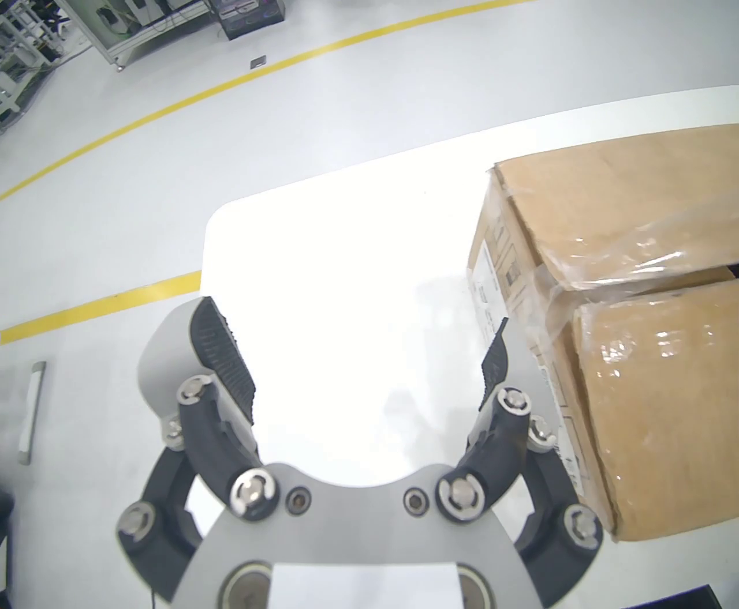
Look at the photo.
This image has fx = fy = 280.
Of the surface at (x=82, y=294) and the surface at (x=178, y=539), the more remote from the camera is the surface at (x=82, y=294).
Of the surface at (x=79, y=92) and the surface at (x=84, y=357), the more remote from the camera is the surface at (x=79, y=92).
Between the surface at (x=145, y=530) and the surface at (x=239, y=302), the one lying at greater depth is the surface at (x=239, y=302).
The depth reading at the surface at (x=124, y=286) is 4.5 ft.
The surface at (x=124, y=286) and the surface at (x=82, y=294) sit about 1.0 ft from each other.
